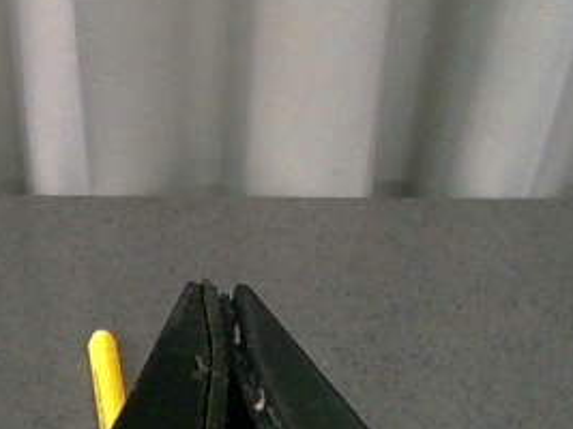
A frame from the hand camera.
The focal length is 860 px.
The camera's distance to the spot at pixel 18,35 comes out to 549 millimetres.
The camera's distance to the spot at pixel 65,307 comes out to 517 millimetres.
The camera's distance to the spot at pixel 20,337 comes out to 492 millimetres.
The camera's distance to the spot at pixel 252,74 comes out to 600 millimetres.
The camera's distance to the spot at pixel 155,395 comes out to 78 millimetres.
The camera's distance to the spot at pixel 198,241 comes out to 583 millimetres.
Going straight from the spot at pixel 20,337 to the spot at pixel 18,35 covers 203 millimetres.
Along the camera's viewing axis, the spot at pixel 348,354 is 509 millimetres out.
